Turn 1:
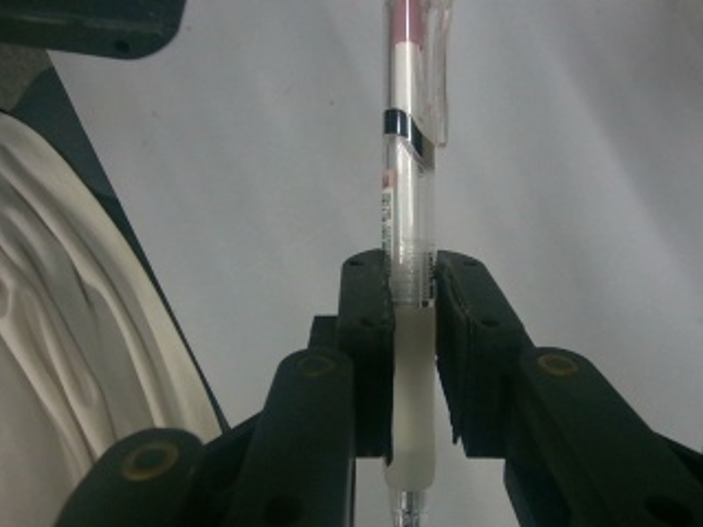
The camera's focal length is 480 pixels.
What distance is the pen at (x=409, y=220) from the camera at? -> ~8.8 centimetres
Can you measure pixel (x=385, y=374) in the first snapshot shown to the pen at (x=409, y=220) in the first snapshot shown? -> ~2.9 centimetres
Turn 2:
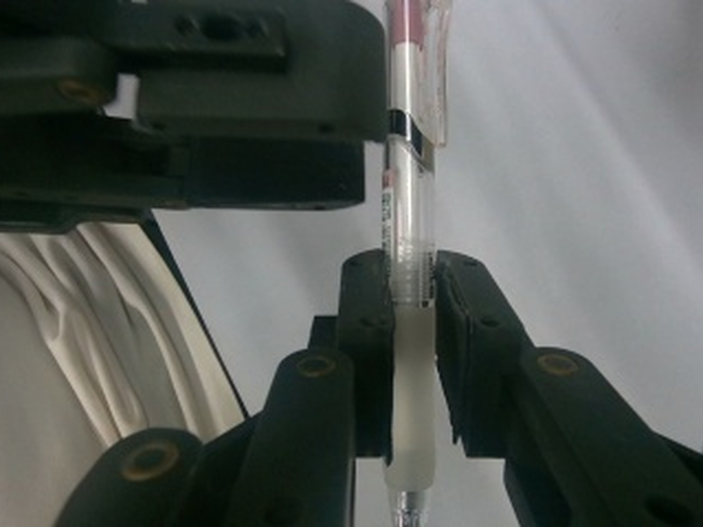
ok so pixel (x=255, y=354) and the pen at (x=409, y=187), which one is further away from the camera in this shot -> Pixel (x=255, y=354)
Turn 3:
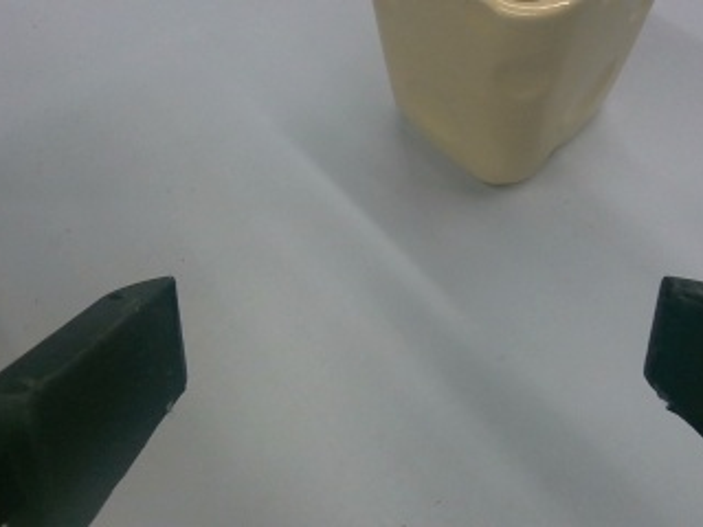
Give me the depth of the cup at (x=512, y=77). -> ~14.9 centimetres
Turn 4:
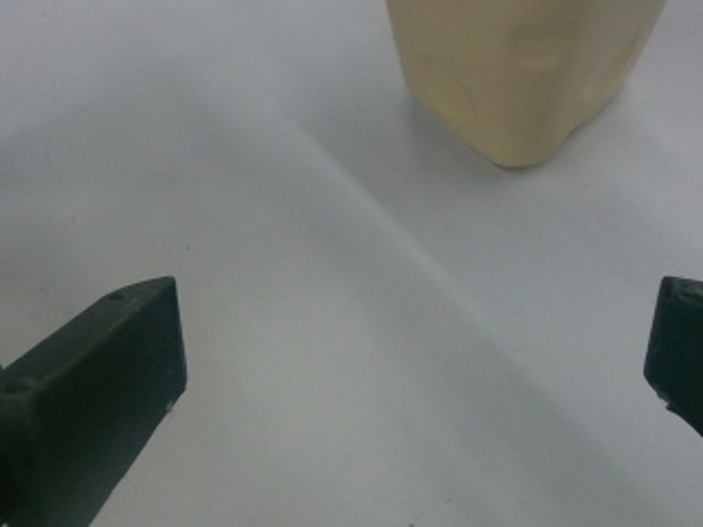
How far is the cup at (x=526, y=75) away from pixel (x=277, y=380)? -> ~15.8 centimetres
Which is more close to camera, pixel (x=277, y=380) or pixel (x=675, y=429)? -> Pixel (x=675, y=429)
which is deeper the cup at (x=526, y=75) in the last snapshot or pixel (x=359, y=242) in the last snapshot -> Pixel (x=359, y=242) in the last snapshot
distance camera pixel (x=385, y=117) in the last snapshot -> ~24.3 centimetres
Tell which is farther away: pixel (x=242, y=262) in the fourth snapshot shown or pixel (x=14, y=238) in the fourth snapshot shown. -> Pixel (x=14, y=238) in the fourth snapshot shown
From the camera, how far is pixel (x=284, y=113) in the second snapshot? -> ~6.6 centimetres
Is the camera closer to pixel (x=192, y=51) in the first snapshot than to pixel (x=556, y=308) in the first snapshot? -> No
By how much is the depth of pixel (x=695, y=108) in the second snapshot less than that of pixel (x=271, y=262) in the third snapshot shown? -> 7.9 centimetres
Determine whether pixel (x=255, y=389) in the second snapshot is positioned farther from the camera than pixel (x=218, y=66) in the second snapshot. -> Yes
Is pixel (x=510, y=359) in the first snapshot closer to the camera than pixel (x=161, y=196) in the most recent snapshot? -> Yes
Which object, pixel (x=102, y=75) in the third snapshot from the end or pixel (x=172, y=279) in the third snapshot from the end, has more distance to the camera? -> Pixel (x=172, y=279) in the third snapshot from the end
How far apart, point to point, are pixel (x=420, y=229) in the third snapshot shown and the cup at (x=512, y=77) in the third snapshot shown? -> ~9.5 centimetres
